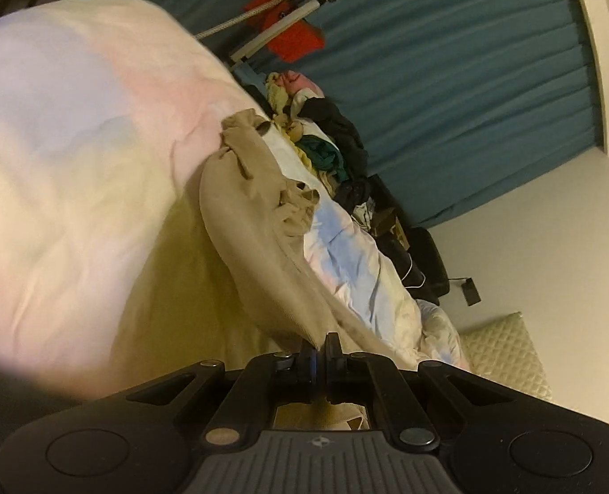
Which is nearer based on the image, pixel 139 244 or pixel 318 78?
pixel 139 244

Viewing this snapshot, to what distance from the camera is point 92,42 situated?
339 mm

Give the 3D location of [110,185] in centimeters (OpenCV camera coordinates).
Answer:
(-22.0, -7.1, 32.5)

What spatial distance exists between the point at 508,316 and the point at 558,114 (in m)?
1.44

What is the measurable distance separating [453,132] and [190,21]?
5.483 feet

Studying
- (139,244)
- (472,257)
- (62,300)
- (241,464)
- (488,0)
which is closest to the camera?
(241,464)

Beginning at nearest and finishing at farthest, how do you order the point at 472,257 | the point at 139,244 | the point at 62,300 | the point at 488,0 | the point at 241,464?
the point at 241,464, the point at 62,300, the point at 139,244, the point at 488,0, the point at 472,257

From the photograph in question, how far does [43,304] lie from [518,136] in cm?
243.7

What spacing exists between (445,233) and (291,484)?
2.48m

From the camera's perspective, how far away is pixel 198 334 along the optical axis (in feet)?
1.14

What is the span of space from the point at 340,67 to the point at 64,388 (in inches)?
72.09

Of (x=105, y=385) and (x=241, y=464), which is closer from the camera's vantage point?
(x=241, y=464)

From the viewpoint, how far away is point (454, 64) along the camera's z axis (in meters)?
1.55

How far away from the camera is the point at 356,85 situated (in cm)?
169.0

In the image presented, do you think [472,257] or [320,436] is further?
[472,257]

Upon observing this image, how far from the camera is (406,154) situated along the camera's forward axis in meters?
1.99

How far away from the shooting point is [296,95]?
1.45m

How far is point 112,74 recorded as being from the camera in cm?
37.0

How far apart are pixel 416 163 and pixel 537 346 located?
135.0 cm

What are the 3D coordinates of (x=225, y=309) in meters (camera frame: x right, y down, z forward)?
(-0.097, 0.076, 0.393)

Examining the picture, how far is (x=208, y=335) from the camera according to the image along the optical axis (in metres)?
0.36

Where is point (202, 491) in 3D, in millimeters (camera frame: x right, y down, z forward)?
(-19, 43, 45)

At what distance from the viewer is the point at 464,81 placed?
63.54 inches
